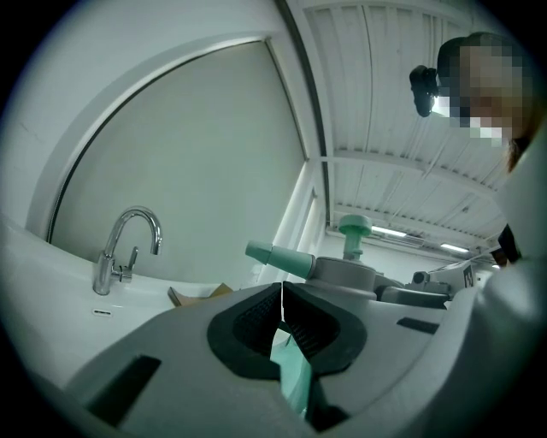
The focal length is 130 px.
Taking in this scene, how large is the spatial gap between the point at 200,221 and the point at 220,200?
0.567 ft

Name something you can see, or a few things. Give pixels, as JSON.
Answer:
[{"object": "nozzle", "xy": [274, 254]}]

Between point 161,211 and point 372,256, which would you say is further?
point 372,256

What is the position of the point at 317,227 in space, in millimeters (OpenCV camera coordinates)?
(1052, 220, 3244)

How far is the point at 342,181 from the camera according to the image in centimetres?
247.7

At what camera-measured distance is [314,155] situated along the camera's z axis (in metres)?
1.786

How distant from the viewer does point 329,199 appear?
3.037 m

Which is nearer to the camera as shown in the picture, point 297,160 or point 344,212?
point 297,160

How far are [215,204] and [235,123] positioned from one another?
20.33 inches

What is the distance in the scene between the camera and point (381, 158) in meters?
1.478

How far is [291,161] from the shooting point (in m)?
1.441

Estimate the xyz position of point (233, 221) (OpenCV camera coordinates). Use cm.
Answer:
(-29.9, 2.3, 87.0)

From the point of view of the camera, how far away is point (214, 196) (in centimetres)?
69.1

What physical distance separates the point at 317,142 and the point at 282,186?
0.896 meters

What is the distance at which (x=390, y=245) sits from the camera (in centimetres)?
330.8

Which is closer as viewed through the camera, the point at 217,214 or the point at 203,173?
the point at 203,173

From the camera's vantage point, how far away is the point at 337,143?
5.733ft

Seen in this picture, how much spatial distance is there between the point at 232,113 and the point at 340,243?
4.554 m
